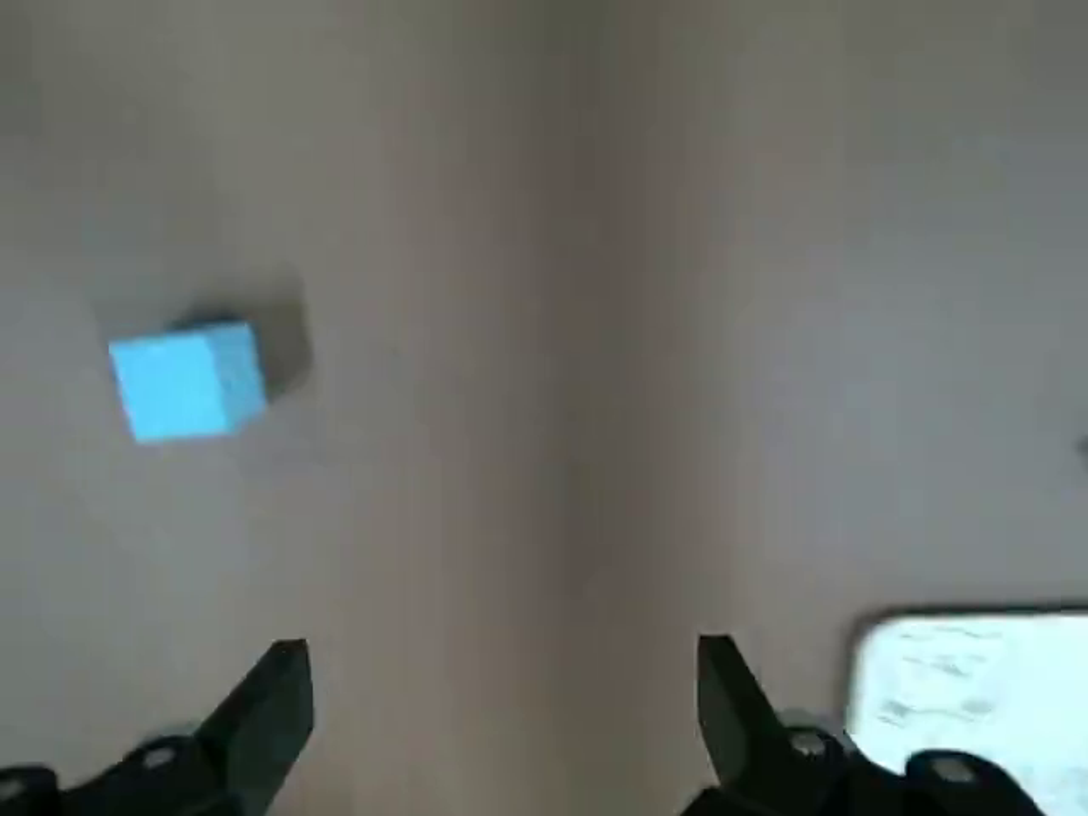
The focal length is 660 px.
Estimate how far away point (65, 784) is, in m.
0.514
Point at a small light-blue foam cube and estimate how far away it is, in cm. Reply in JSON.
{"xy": [191, 383], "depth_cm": 36.6}
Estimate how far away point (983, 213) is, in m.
0.409
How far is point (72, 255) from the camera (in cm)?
41.1
